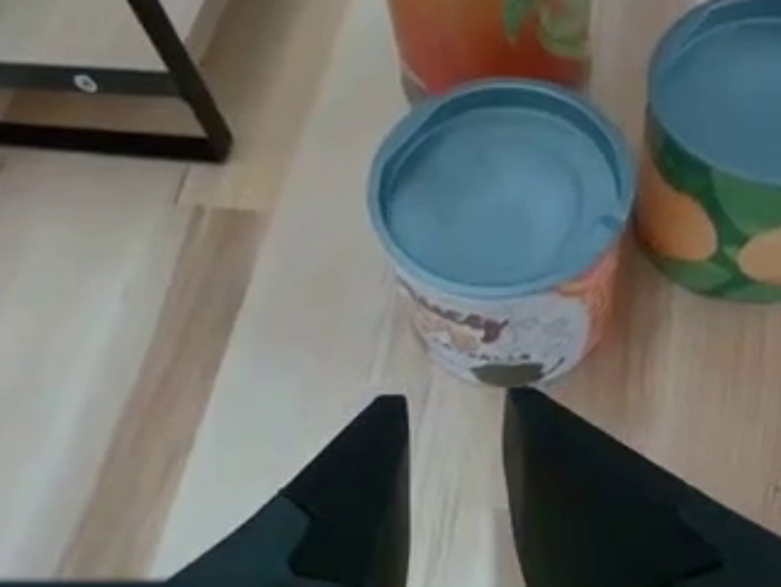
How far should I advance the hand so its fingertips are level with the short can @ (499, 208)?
9.7 centimeters

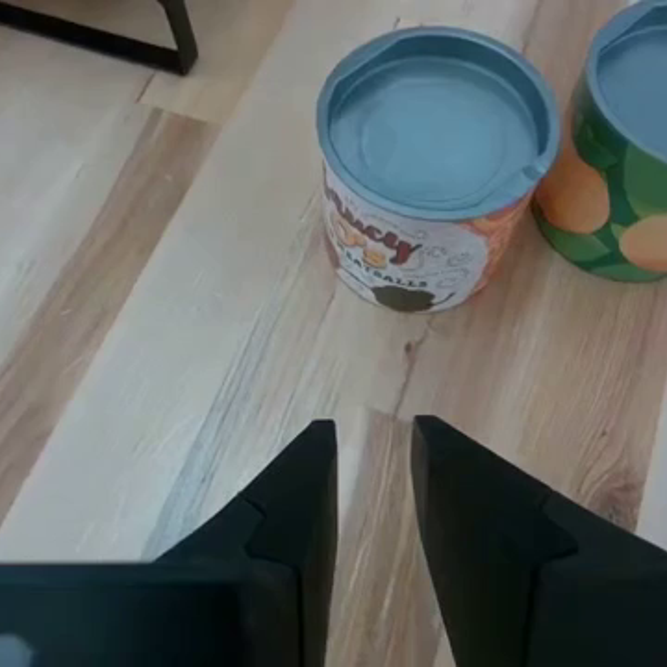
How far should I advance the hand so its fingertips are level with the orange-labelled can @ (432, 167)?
7.3 centimeters

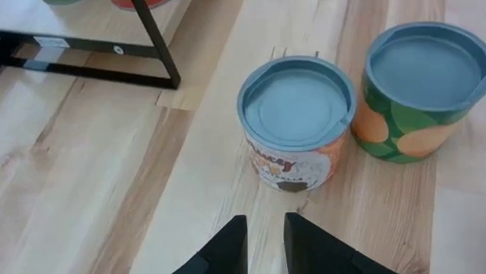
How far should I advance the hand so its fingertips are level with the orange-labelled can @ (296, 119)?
7.7 centimeters

